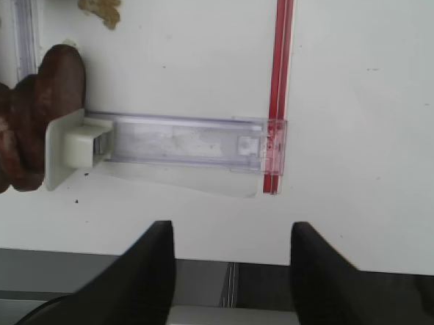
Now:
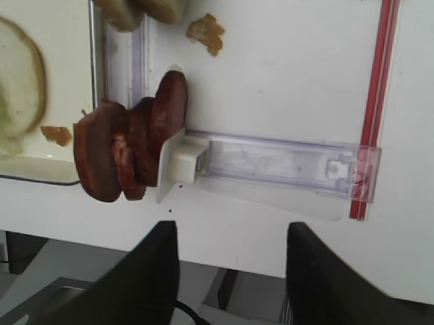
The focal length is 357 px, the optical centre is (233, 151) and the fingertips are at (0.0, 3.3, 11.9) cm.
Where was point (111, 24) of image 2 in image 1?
out of view
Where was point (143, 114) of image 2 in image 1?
[25, 92]
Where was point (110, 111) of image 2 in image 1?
out of view
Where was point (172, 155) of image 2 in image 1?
[64, 137]
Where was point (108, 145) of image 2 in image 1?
out of view
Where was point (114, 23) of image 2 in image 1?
out of view
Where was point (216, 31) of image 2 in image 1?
[111, 3]
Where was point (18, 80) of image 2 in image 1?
out of view
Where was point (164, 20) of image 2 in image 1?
out of view
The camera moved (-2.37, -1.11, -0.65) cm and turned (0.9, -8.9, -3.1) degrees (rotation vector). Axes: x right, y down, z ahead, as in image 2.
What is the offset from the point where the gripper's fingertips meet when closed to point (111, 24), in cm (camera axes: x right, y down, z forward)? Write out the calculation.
Same point in image 1: out of view, so can't triangulate
Depth by eye ≈ 19.0 cm
Right of the camera = (x - centre x) × depth / focal length = (111 - 233) × 19.0 / 357 = -6.5 cm
Down from the camera = (y - centre y) × depth / focal length = (24 - 151) × 19.0 / 357 = -6.8 cm
Offset = (right, down, depth) - fingertips = (-6.5, -6.8, 19.0) - (0.0, 3.3, 11.9) = (-6.5, -10.1, 7.1) cm
Between the fingers? no
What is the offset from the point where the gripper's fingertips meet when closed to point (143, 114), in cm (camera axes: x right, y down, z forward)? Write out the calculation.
Same point in image 1: (25, 92)
Lens distortion: small
Corrected for the turn = (25, 92) rotated by (-0.9, 8.9, 3.1) degrees = (97, 93)
Parallax in x = 97 - 143 = -46 px
Pixels from centre = 97 - 233 = -136 px
Depth = (focal length × move right - pixels from centre × move ahead) / parallax = (357 × (-2.37) - (-136) × (-0.65)) / (-46) = (-846.09 - 88.4) / (-46) = -934.49 / (-46) = 20.3 cm
Right of the camera = (x - centre x) × depth / focal length = (143 - 233) × 20.3 / 357 = -5.1 cm
Down from the camera = (y - centre y) × depth / focal length = (114 - 151) × 20.3 / 357 = -2.1 cm
Offset = (right, down, depth) - fingertips = (-5.1, -2.1, 20.3) - (0.0, 3.3, 11.9) = (-5.1, -5.4, 8.4) cm
Between the fingers? no
